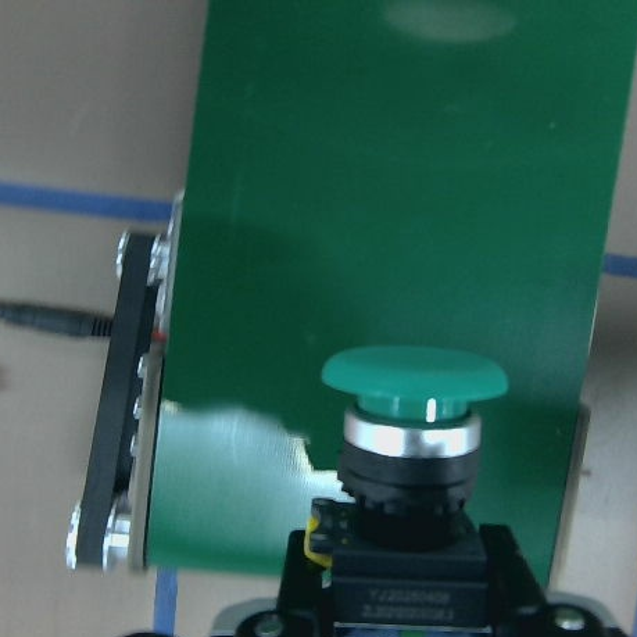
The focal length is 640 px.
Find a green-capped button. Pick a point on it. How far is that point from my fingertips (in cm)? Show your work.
Where the fingertips would meet: at (397, 566), depth ≈ 16.0 cm
Green-capped button: at (429, 385), depth ≈ 13.9 cm
Forward = object depth − fingertip depth = 13.9 − 16.0 = -2.1 cm
Right of the fingertips ≈ 0.5 cm
Down from the fingertips ≈ -4.7 cm
Total distance = √(forward² + right² + down²) = √((-2.1)² + 0.5² + (-4.7)²) = 5.2 cm
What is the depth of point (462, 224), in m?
0.224
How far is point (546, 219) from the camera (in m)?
0.226
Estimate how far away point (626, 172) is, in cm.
30.2
